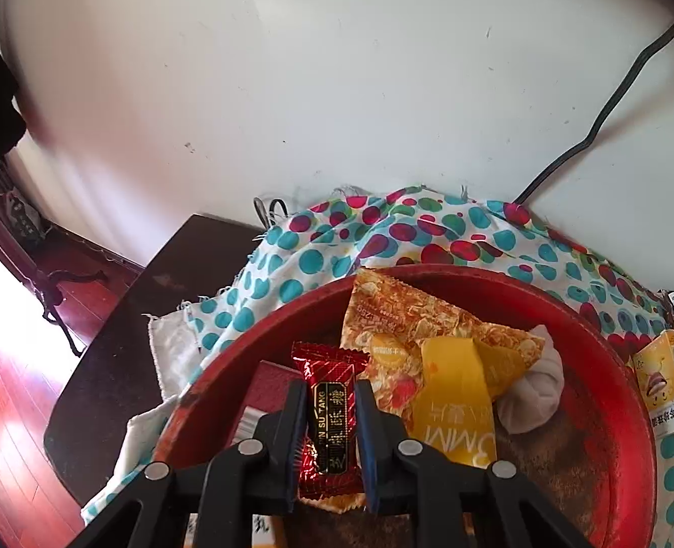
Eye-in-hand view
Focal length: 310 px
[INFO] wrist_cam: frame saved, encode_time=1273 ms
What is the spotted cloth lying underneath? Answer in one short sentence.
The spotted cloth is under the round red tray.
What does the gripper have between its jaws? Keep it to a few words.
A shiny red wrapped packet
Along the viewing direction, how far away is the surface at [285, 329] (inches)? Just the number.
6.6
Compute the depth of the red foil candy at pixel [329, 361] in camera coordinates. Give it in inches. Just the number.
4.6
Looking at this photo, what's the depth of the orange snack bag at pixel [415, 320] (inches)? Just the number.
6.3
Give me the range from the camera to the red tray at pixel [486, 279]. Give it in inches. Just the number.
7.3
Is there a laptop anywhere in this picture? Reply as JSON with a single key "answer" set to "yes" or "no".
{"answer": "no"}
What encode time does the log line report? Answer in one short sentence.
The log line reports an encode time of 1273 ms.
